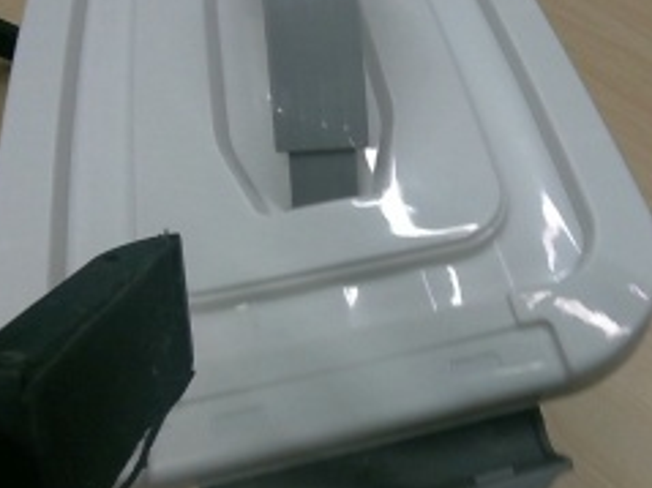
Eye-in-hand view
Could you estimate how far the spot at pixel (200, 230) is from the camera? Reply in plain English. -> The camera sees the spot at pixel (200, 230) at a depth of 0.158 m.
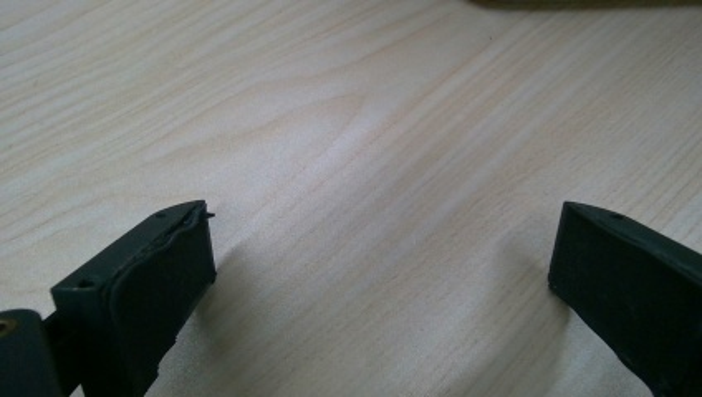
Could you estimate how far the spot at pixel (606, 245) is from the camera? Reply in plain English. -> The camera sees the spot at pixel (606, 245) at a depth of 0.065 m.
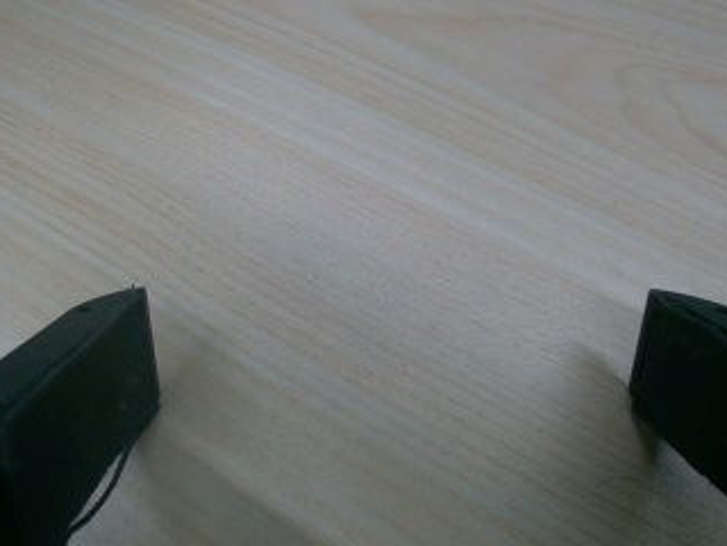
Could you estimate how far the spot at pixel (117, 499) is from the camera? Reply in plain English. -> The camera sees the spot at pixel (117, 499) at a depth of 0.087 m.
